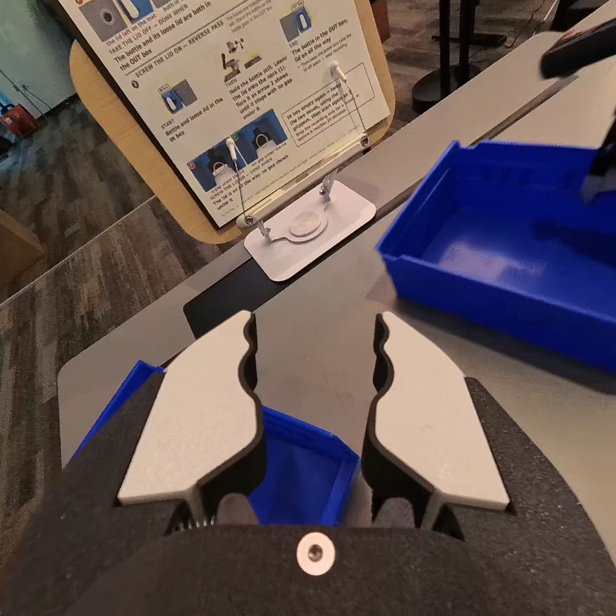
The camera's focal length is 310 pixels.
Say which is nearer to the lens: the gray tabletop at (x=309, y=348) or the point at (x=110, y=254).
the gray tabletop at (x=309, y=348)
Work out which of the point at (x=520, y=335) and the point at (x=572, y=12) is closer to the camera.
the point at (x=520, y=335)
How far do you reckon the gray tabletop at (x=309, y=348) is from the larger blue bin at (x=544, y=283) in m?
0.310 m
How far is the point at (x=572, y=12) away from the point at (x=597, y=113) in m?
0.672 m
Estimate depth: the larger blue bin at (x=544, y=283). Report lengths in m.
0.379 m
